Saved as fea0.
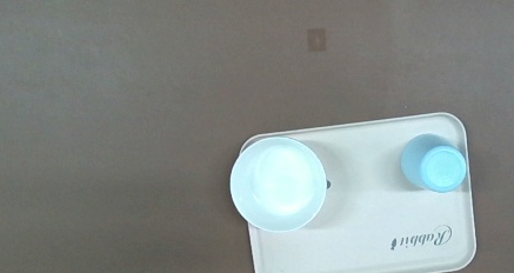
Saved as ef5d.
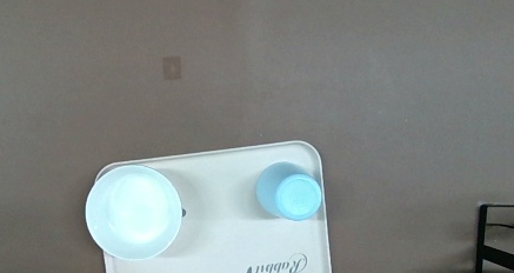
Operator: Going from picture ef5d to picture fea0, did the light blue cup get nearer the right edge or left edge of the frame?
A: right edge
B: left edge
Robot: A
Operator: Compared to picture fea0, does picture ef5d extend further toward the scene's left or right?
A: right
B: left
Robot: A
